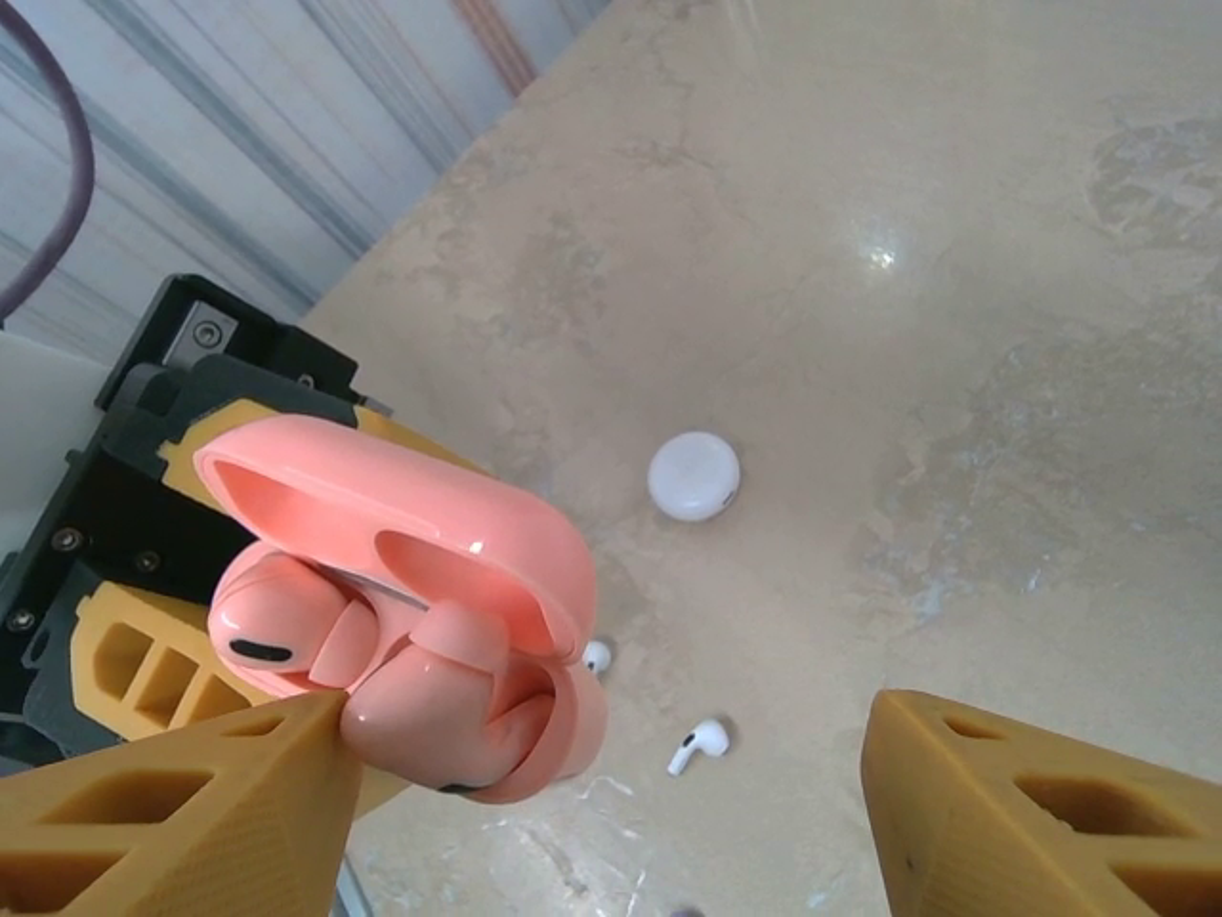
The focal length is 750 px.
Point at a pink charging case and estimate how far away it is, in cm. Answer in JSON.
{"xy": [405, 581], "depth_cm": 9.7}
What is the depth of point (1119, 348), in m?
0.35
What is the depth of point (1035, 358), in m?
0.36
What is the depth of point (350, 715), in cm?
8.5
